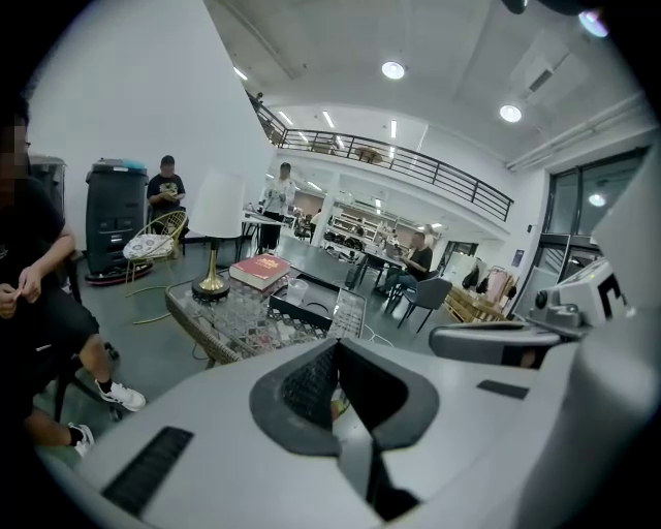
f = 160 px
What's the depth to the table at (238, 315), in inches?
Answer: about 16.3 inches
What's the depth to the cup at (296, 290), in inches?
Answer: about 19.4 inches
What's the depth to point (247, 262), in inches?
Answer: about 24.8 inches
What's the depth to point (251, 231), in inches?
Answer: about 123.0 inches
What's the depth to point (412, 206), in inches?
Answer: about 175.1 inches
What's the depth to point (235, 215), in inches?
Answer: about 15.3 inches
